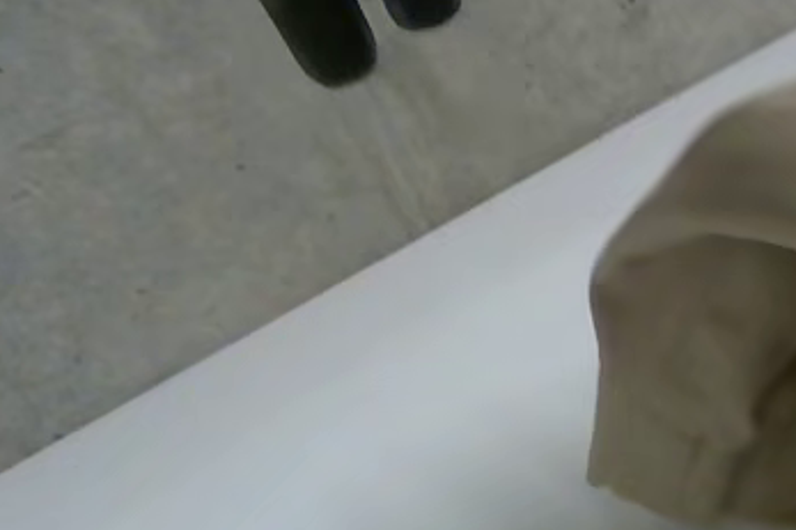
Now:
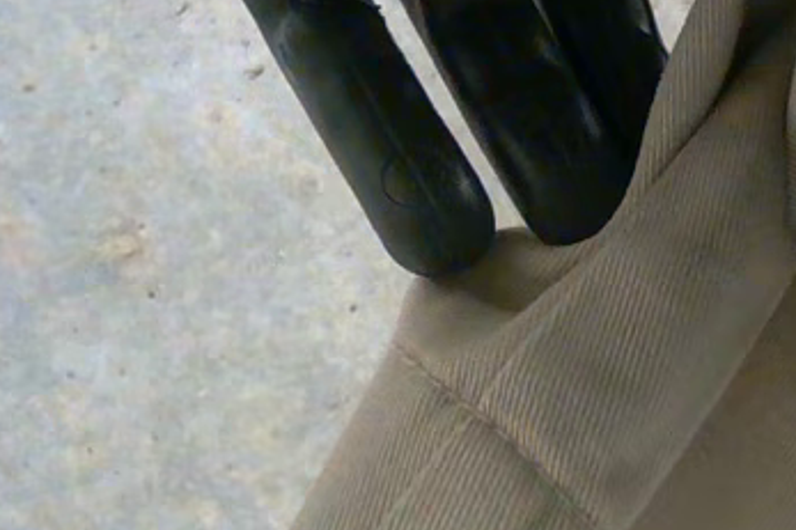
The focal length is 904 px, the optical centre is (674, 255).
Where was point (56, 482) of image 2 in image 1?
out of view
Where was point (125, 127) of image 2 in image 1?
out of view
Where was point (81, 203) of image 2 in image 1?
out of view
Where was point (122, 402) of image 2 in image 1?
out of view
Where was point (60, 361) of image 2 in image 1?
out of view
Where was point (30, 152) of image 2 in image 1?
out of view
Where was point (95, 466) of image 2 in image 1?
out of view
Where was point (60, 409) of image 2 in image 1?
out of view
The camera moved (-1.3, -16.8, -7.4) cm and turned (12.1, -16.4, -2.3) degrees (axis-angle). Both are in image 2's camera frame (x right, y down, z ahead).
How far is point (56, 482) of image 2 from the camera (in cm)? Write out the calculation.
Match in image 1: out of view, so can't triangulate
Depth by eye ≈ 54.9 cm
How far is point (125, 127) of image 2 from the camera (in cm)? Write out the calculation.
Match in image 1: out of view, so can't triangulate
Depth by eye ≈ 57.2 cm
